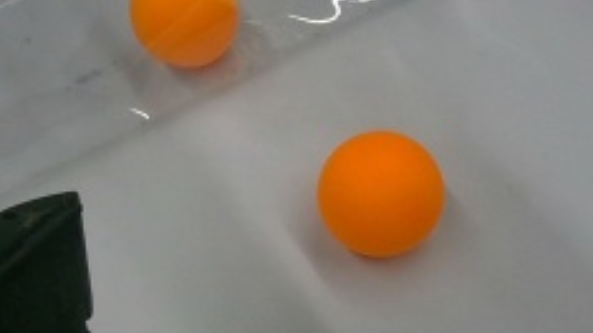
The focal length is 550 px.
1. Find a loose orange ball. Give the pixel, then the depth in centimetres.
(382, 192), 16.2 centimetres
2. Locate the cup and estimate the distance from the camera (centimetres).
not in view
